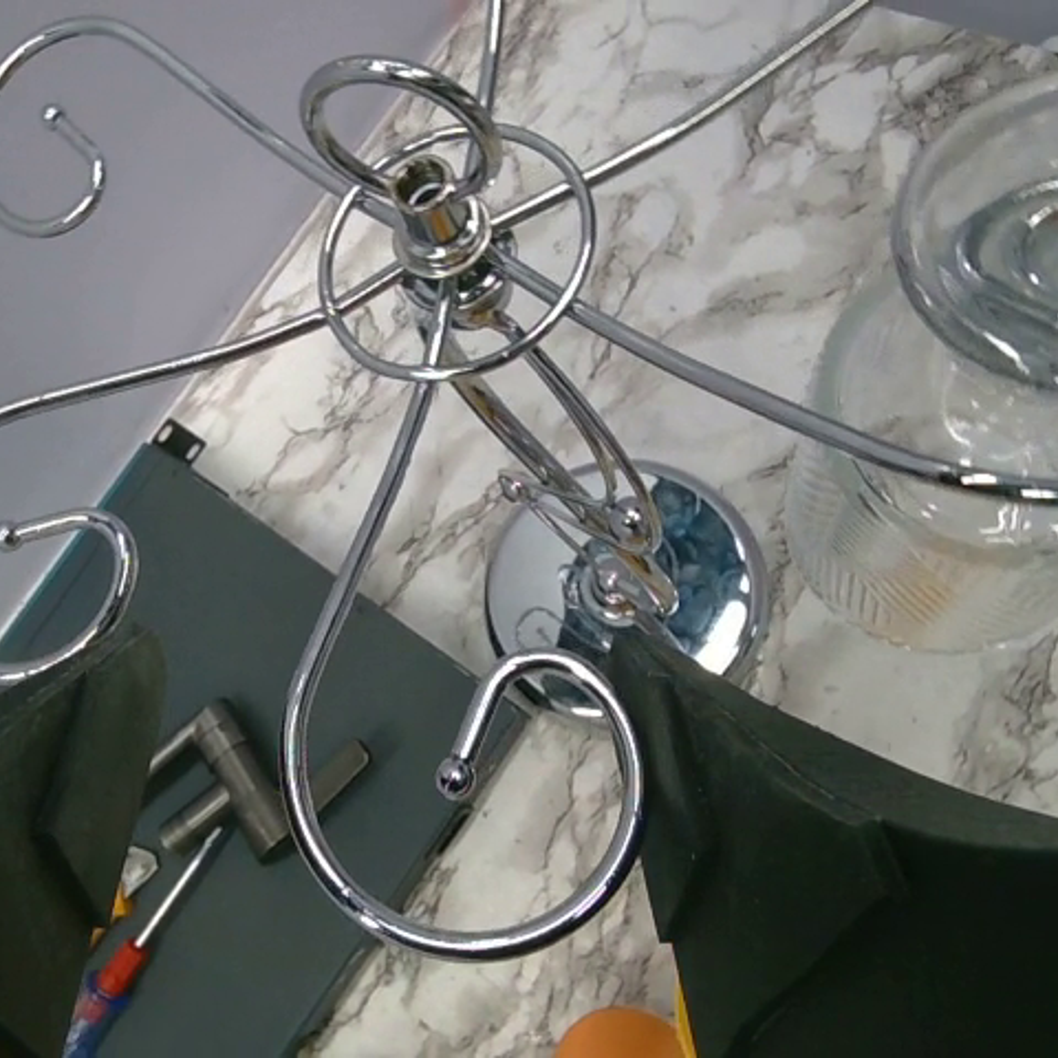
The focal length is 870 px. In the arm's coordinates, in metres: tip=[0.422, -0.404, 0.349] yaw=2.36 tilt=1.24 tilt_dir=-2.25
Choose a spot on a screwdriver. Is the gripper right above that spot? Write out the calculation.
Screwdriver: at (102, 997)
Where the gripper would land: (600, 787)
Offset right in the image ≈ -0.242 m
Offset up in the image ≈ -0.098 m
Image right, in the arm's axes = (cos(yaw), sin(yaw)) = (cos(2.36), sin(2.36)) = (-0.710, 0.704)
Image up, in the arm's axes = (-sin(yaw), cos(yaw)) = (-0.704, -0.710)
Move = offset right * image right + offset up * image up = -0.242 * (-0.710, 0.704) + (-0.098) * (-0.704, -0.710) = (0.241, -0.101) m
Target = tip + move = (0.422, -0.404) + (0.241, -0.101) = (0.663, -0.505) m
Length of the move = sqrt(0.241^2 + (-0.101)^2) = 0.261 m
Lined up (within 0.02 m)? 0.261 >= 0.02, so no
